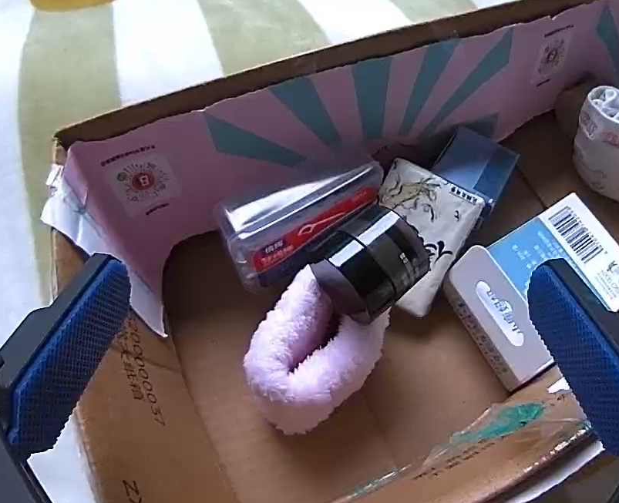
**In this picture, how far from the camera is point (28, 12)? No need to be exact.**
~32 centimeters

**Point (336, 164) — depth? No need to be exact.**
~22 centimeters

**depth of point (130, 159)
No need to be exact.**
~19 centimeters

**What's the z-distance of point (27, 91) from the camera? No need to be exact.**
~26 centimeters

